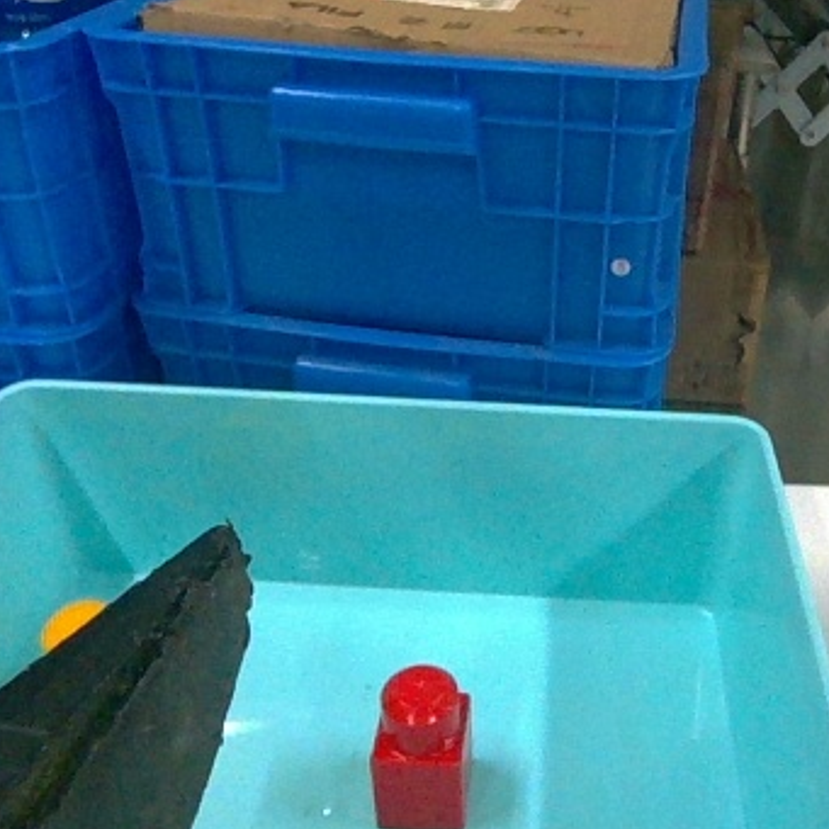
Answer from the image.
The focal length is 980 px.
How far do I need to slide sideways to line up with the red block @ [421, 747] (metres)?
Left 0.056 metres

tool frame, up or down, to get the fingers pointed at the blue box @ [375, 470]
Down

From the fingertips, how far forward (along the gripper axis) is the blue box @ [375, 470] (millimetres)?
Roughly 253 millimetres

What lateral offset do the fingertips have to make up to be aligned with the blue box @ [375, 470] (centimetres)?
Left 9.0 centimetres

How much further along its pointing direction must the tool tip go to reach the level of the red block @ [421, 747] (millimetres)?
Roughly 135 millimetres

